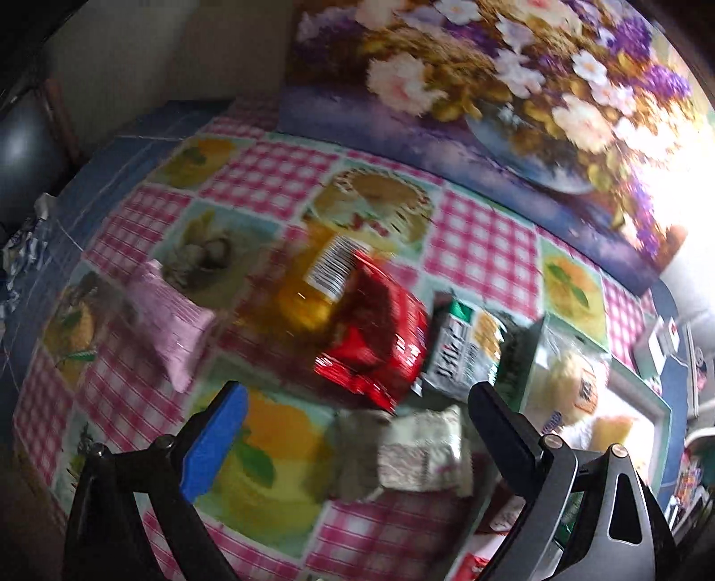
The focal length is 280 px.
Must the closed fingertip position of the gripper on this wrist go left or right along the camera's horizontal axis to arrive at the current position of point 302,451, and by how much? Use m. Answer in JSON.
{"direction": "left", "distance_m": 0.035}

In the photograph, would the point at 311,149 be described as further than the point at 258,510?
Yes

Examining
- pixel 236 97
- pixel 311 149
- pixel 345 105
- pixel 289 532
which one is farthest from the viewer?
pixel 236 97

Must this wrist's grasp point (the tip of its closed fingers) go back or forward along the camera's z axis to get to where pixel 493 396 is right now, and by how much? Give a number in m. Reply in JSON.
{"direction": "back", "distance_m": 0.038}

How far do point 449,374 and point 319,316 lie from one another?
0.089m

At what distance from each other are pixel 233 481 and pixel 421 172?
0.350m

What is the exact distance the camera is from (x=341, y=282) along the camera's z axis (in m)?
0.165

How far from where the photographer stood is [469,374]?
0.544 ft

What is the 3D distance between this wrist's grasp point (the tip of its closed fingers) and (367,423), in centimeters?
5.2

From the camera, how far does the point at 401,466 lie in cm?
14.5

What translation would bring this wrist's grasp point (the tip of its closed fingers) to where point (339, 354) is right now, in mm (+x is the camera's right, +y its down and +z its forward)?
(-9, -9, 15)

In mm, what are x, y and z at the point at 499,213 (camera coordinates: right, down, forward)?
(166, -108, 273)

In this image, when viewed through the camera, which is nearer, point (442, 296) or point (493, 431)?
point (493, 431)

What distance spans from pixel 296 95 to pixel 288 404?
0.344 m

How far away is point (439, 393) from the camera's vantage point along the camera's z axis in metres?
0.178

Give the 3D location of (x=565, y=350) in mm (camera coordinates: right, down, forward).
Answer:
(160, 33, 163)

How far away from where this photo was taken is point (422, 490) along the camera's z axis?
5.48 inches

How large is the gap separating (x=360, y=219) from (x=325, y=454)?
19.9 centimetres

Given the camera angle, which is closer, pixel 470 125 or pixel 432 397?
pixel 432 397

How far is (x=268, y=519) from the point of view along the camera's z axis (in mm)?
136

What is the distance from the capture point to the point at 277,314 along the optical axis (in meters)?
0.165

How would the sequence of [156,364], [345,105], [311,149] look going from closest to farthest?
[156,364] → [345,105] → [311,149]

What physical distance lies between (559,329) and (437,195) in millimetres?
185

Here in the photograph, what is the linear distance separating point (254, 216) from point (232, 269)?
0.202 feet

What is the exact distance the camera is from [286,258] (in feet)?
0.729

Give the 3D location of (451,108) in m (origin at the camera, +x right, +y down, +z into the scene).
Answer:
(0.101, -0.212, 0.224)

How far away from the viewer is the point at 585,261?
0.865ft
